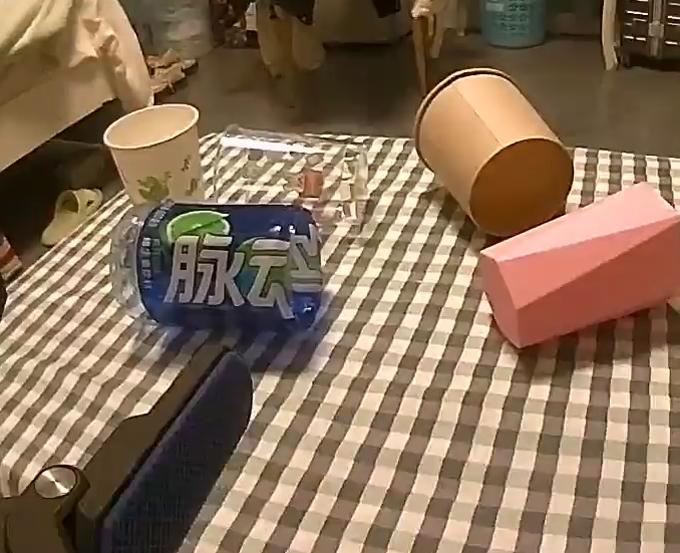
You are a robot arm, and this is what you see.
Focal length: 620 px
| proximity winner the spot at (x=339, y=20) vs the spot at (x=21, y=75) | the spot at (x=21, y=75) |
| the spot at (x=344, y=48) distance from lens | 2.45 metres |
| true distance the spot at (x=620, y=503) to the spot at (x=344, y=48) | 2.46 metres |
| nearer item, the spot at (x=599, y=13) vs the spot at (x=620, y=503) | the spot at (x=620, y=503) |
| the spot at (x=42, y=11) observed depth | 1.23 metres |
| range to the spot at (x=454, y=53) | 2.32 metres |
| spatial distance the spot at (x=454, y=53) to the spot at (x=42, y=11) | 1.63 metres |
